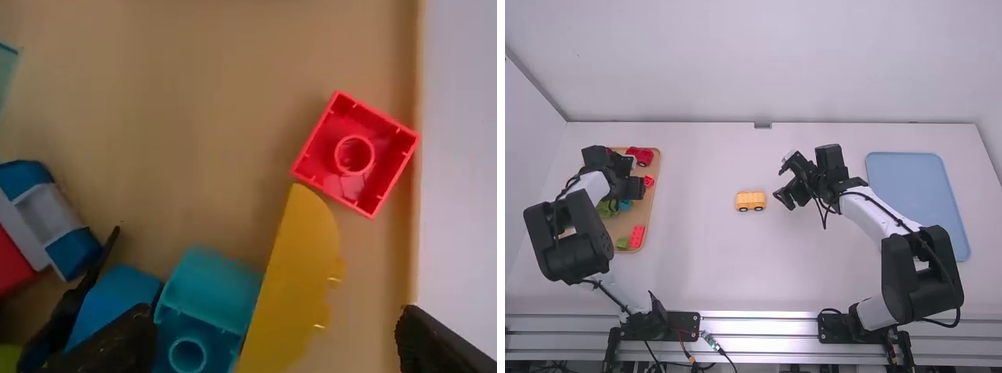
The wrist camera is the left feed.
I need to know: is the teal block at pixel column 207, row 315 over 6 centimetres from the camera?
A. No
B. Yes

B

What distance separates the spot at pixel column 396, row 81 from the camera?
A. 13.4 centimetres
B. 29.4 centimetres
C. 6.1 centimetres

A

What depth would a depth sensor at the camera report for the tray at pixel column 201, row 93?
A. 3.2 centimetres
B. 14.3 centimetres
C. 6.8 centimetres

B

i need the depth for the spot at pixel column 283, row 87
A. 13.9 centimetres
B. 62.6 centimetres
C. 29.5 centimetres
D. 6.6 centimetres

A

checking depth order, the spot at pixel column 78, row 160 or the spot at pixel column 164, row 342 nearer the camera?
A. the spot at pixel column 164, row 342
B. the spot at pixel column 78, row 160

A

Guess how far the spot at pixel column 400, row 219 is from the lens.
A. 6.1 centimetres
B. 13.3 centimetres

B

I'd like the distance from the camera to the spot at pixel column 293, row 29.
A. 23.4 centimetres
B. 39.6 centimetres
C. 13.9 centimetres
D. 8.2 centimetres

C

